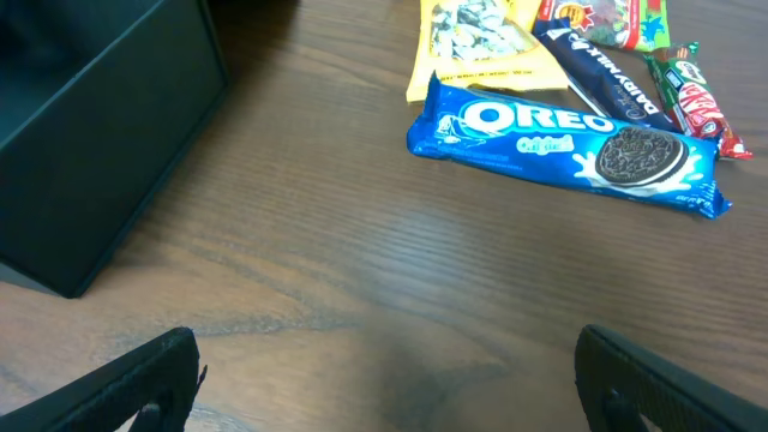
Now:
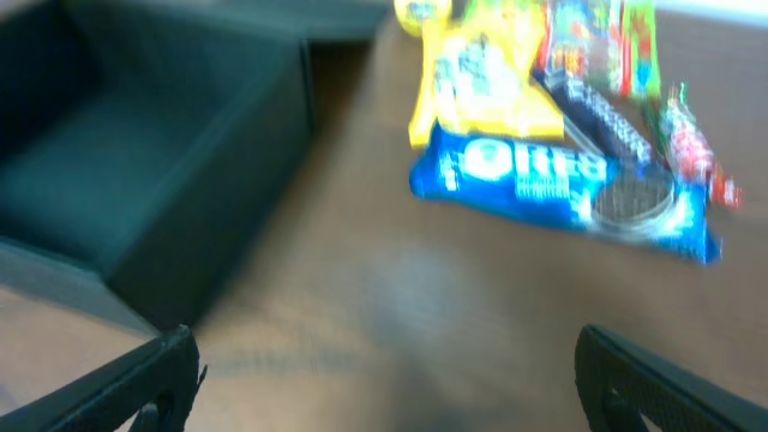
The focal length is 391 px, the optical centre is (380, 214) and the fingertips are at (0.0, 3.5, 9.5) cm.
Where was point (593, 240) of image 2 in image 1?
[595, 194]
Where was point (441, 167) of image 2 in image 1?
[439, 122]
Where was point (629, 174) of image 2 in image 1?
[636, 127]
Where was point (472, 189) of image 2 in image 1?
[471, 145]
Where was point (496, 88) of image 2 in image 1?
[496, 40]
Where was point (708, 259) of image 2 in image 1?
[716, 214]
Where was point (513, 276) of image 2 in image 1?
[512, 233]
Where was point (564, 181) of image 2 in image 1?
[567, 135]
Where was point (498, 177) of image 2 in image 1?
[499, 132]
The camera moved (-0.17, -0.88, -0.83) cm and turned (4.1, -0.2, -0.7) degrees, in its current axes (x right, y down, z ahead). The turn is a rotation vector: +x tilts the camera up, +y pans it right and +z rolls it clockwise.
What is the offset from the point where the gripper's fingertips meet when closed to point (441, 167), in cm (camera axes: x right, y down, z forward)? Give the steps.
Same point in image 1: (439, 122)
Lens distortion: small
Corrected for the turn = (439, 122) rotated by (-4.1, 0.2, 0.7) degrees = (440, 152)
Disparity in y = 152 - 167 = -15 px
Pixels from centre = 152 - 214 = -62 px
Depth = (focal length × move down - pixels from centre × move ahead) / disparity = (391 × (-0.88) - (-62) × (-0.83)) / (-15) = (-344.08 - 51.46) / (-15) = -395.54 / (-15) = 26.4 cm
Right of the camera = (x - centre x) × depth / focal length = (441 - 380) × 26.4 / 391 = 4.1 cm
Down from the camera = (y - centre y) × depth / focal length = (167 - 214) × 26.4 / 391 = -3.2 cm
From the fingertips = (right, down, depth) - fingertips = (4.1, -3.2, 26.4) - (0.0, 3.5, 9.5) = (4.1, -6.7, 16.9) cm
Would closing now pinch that exact spot? no
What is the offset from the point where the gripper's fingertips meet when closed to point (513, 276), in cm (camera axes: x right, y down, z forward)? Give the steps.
Same point in image 1: (512, 233)
Lens distortion: small
Corrected for the turn = (512, 233) rotated by (-4.1, 0.2, 0.7) degrees = (514, 263)
Disparity in y = 263 - 276 = -13 px
Pixels from centre = 263 - 214 = 49 px
Depth = (focal length × move down - pixels from centre × move ahead) / disparity = (391 × (-0.88) - 49 × (-0.83)) / (-13) = (-344.08 - (-40.67)) / (-13) = -303.41 / (-13) = 23.3 cm
Right of the camera = (x - centre x) × depth / focal length = (513 - 380) × 23.3 / 391 = 7.9 cm
Down from the camera = (y - centre y) × depth / focal length = (276 - 214) × 23.3 / 391 = 3.7 cm
From the fingertips = (right, down, depth) - fingertips = (7.9, 3.7, 23.3) - (0.0, 3.5, 9.5) = (7.9, 0.2, 13.8) cm
Would closing now pinch that exact spot? no
